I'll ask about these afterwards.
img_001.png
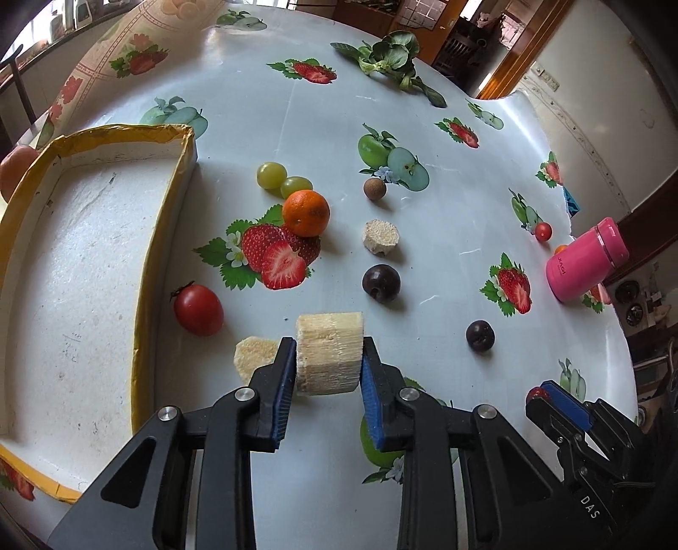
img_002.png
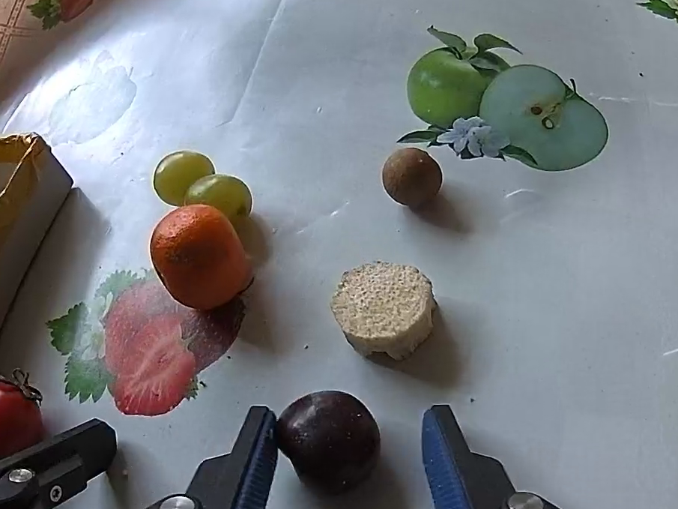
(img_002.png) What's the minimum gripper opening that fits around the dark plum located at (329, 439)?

25mm

